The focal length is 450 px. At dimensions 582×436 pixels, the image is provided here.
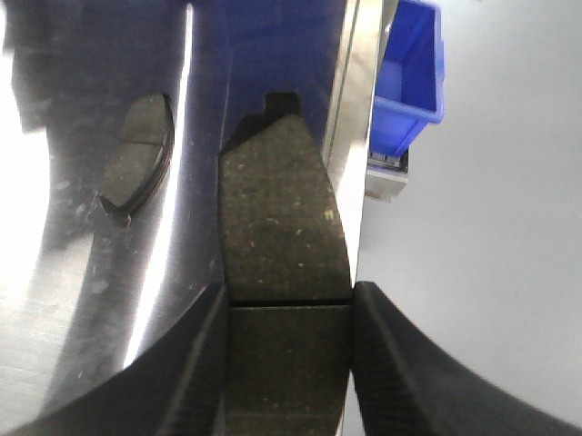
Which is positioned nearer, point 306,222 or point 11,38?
point 306,222

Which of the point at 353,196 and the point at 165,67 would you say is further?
the point at 165,67

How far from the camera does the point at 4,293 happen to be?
28.1 centimetres

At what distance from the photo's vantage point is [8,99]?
360mm

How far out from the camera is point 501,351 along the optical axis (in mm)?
1104

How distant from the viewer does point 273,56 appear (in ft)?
1.309

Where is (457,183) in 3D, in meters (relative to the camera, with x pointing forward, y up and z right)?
(1.342, 0.057, 0.498)

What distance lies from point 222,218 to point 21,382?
0.213 m

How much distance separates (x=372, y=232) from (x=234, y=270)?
3.787 feet

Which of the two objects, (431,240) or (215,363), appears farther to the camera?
(431,240)

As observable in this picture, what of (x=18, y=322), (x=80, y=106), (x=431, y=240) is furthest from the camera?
(x=431, y=240)

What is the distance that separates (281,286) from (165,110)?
26.4cm

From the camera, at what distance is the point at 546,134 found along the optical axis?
1.440 meters

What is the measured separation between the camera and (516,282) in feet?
3.898

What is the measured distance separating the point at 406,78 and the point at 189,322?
1.239 metres

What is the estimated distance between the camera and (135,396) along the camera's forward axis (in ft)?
0.230

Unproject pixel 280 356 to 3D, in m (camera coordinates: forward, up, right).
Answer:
(0.120, -0.041, -0.003)

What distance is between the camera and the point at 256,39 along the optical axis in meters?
0.408

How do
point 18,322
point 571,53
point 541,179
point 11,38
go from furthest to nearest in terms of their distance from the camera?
point 571,53 → point 541,179 → point 11,38 → point 18,322

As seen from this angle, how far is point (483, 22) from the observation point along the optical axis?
5.556 ft

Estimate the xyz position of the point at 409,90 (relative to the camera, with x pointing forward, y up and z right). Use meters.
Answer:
(1.176, 0.295, 0.310)

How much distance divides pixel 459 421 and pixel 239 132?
3.60 inches

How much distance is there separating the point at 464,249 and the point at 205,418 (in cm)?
125.9
